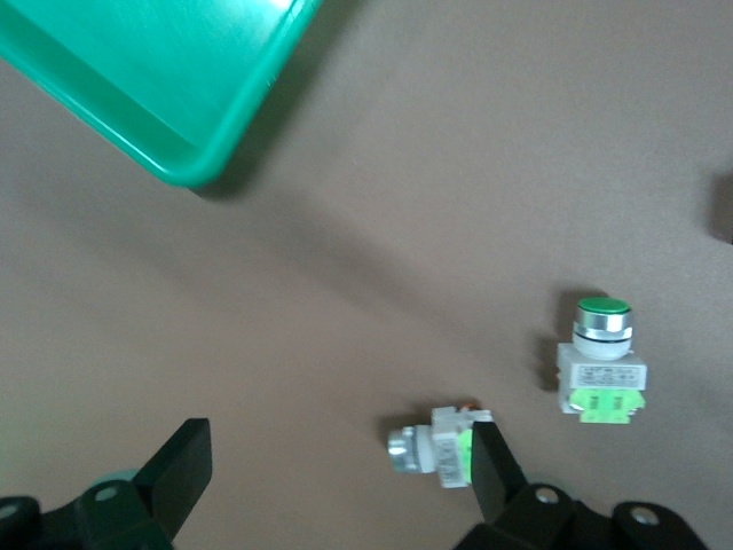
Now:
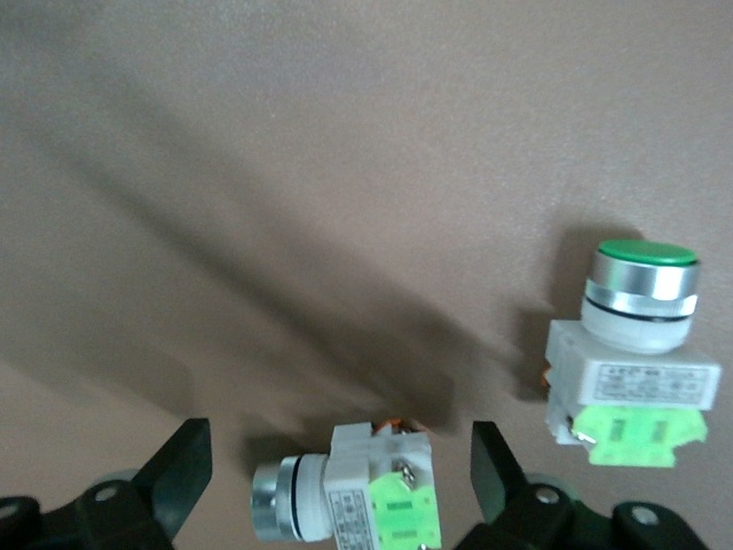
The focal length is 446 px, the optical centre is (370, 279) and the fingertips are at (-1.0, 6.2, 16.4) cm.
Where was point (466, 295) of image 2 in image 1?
[507, 330]
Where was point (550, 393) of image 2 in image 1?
[559, 385]
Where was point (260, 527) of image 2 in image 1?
[396, 466]
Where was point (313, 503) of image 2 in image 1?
[425, 449]
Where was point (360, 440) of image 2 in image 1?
[449, 415]
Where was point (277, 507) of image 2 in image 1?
[404, 454]
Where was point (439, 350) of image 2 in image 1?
[492, 362]
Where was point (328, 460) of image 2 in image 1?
[431, 426]
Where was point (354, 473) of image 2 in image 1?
[449, 430]
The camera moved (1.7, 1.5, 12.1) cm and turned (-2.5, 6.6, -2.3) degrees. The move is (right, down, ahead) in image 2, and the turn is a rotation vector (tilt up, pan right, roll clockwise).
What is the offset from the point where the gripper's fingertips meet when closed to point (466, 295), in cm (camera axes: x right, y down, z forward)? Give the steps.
Same point in image 1: (507, 330)
Lens distortion: small
Without the rotation = (507, 330) rotated by (2.5, -6.6, 2.3) degrees = (450, 313)
Shift in y = 313 − 295 = 18 px
Pixels from centre = 313 − 279 = 34 px
Depth = (focal length × move down − pixels from centre × move ahead) ÷ shift = (446 × 1.5 − 34 × 12.1) ÷ 18 = (669 − 411.4) ÷ 18 = 257.6 ÷ 18 = 14.3 cm
Right of the camera = (x − centre x) × depth ÷ focal length = (466 − 370) × 14.3 ÷ 446 = 3.1 cm
Down from the camera = (y − centre y) × depth ÷ focal length = (295 − 279) × 14.3 ÷ 446 = 0.5 cm
Offset = (right, down, depth) − fingertips = (3.1, 0.5, 14.3) − (-1.0, 6.2, 16.4) = (4.1, -5.7, -2.1) cm
Would closing now pinch that exact spot? no
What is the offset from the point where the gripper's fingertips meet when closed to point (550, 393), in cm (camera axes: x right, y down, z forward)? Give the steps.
Same point in image 1: (559, 385)
Lens distortion: small
Without the rotation = (559, 385) rotated by (2.5, -6.6, 2.3) degrees = (496, 367)
Shift in x = 496 − 550 = -54 px
Pixels from centre = 496 − 370 = 126 px
Depth = (focal length × move right − pixels from centre × move ahead) ÷ shift = (446 × 1.7 − 126 × 12.1) ÷ (-54) = (758.2 − 1524.6) ÷ (-54) = -766.4 ÷ (-54) = 14.2 cm
Right of the camera = (x − centre x) × depth ÷ focal length = (550 − 370) × 14.2 ÷ 446 = 5.7 cm
Down from the camera = (y − centre y) × depth ÷ focal length = (393 − 279) × 14.2 ÷ 446 = 3.6 cm
Offset = (right, down, depth) − fingertips = (5.7, 3.6, 14.2) − (-1.0, 6.2, 16.4) = (6.7, -2.6, -2.2) cm
Would closing now pinch that exact spot? no
